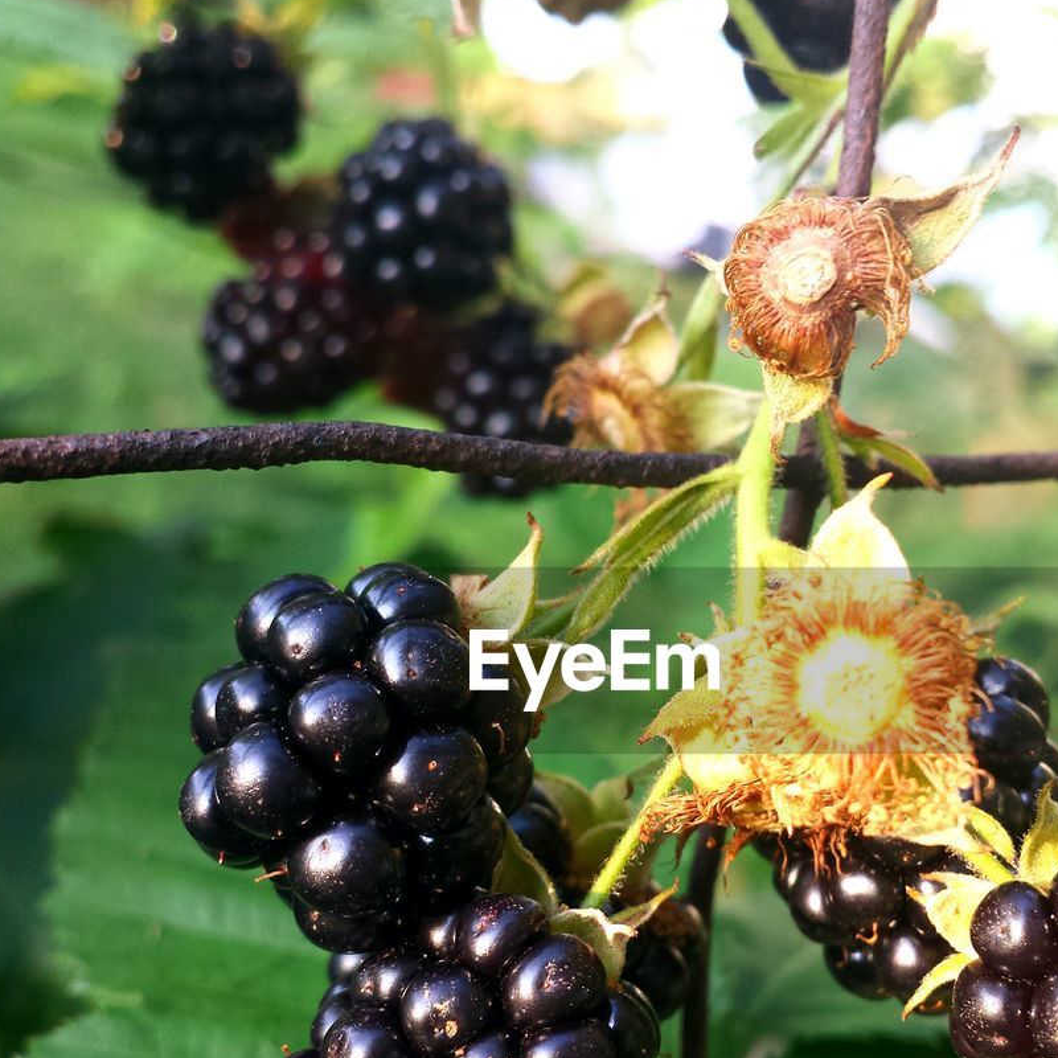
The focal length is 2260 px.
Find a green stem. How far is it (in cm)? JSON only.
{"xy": [754, 515], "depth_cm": 12.2}
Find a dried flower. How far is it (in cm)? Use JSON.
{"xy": [833, 701], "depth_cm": 12.2}
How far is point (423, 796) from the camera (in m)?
0.113
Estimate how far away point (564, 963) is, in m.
0.112
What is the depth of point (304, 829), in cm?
11.5
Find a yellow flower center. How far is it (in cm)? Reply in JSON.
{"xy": [852, 688], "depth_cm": 12.2}
